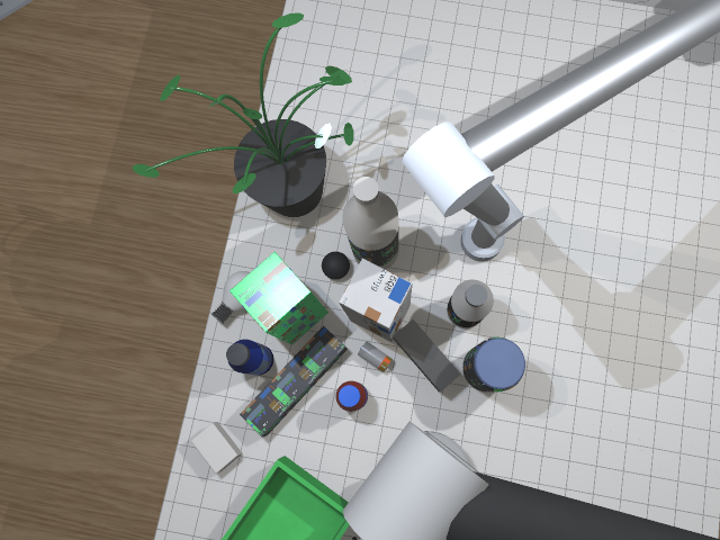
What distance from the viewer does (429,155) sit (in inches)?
18.65

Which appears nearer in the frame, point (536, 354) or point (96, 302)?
point (536, 354)

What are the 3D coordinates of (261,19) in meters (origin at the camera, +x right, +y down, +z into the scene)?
(-0.300, -0.769, 1.903)

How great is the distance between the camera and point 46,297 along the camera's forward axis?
176.6cm

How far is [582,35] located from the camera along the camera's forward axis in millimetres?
1064

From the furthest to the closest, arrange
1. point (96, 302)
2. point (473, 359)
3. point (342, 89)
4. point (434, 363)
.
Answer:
point (96, 302) > point (342, 89) > point (434, 363) > point (473, 359)

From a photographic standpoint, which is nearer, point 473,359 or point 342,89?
point 473,359

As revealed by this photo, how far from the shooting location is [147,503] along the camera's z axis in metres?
1.63

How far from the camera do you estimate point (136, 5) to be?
1939mm

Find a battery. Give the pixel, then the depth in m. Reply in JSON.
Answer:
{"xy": [375, 357], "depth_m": 0.948}

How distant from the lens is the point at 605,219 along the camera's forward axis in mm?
994

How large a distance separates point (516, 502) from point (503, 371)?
259 mm

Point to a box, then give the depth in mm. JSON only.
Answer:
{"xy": [377, 299], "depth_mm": 785}

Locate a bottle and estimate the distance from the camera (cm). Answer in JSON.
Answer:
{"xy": [469, 304], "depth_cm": 83.8}

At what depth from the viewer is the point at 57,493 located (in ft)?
5.43

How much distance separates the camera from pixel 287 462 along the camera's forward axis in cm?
91.6

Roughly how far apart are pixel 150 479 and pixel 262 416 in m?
0.89

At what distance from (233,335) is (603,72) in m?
0.69

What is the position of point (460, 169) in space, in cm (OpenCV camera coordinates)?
(7.8, -7.7, 46.7)

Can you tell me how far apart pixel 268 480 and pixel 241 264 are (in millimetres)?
343
